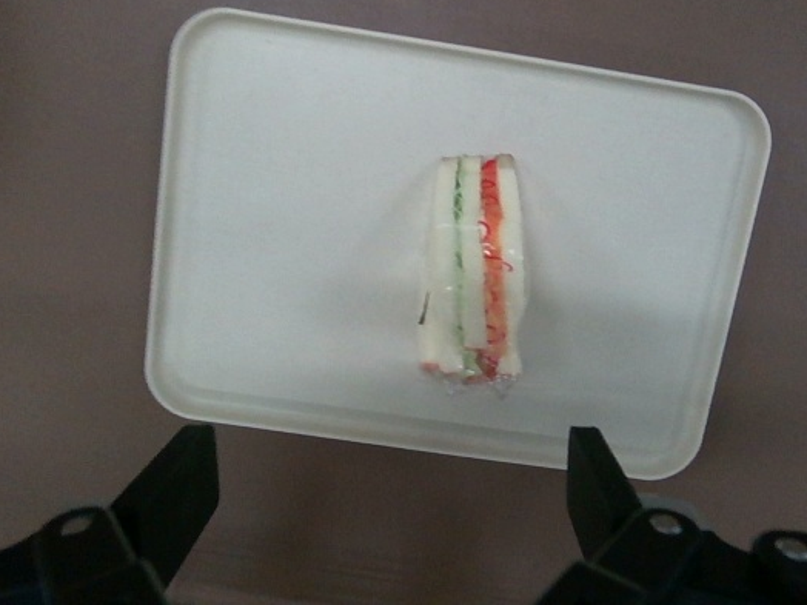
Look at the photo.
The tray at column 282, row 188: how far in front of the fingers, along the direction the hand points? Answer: 9.1 inches.
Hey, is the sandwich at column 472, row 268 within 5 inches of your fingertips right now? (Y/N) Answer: N.
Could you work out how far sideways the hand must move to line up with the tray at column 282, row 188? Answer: About 3.5 inches left.
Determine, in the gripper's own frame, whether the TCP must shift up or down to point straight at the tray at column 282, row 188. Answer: Move the gripper up.
